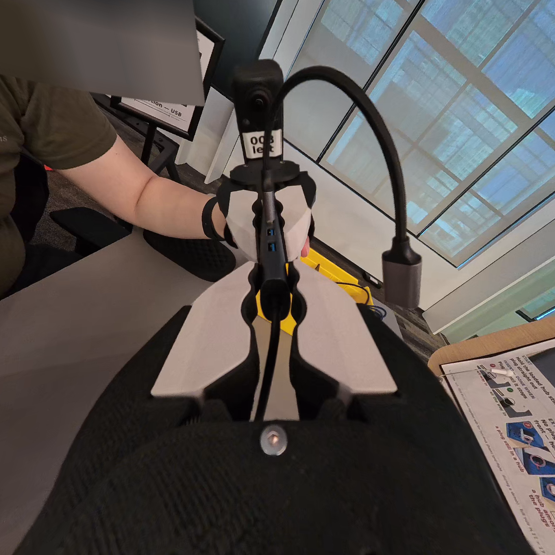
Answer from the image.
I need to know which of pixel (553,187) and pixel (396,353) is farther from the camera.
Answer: Pixel (553,187), I'd say.
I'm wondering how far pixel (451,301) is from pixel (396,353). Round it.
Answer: That's roughly 3.8 meters.
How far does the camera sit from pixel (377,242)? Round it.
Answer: Maybe 3.0 meters.
